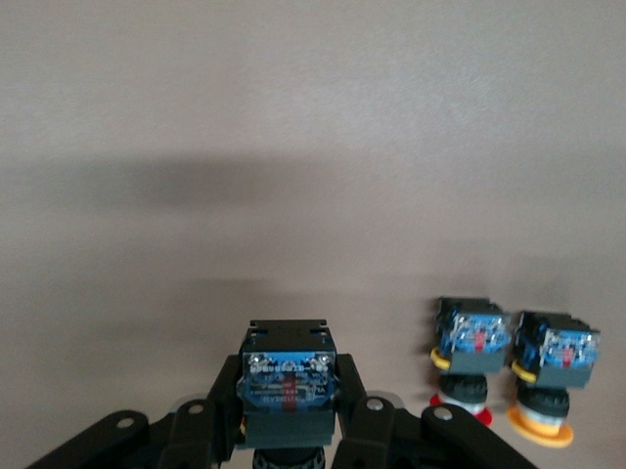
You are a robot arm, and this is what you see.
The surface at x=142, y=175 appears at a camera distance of 22 cm.
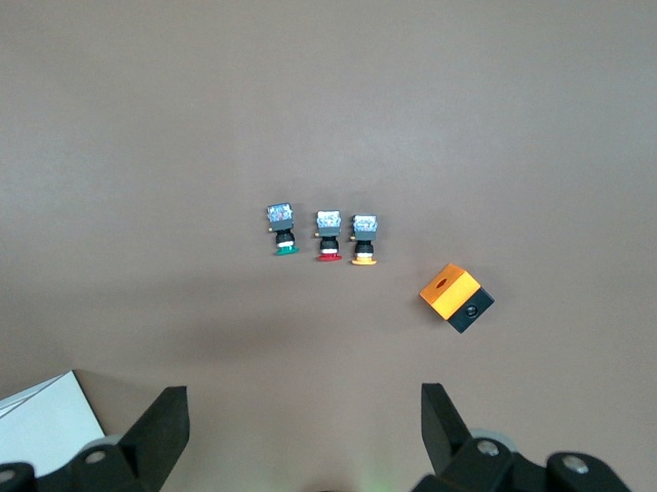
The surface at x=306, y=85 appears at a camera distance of 61 cm.
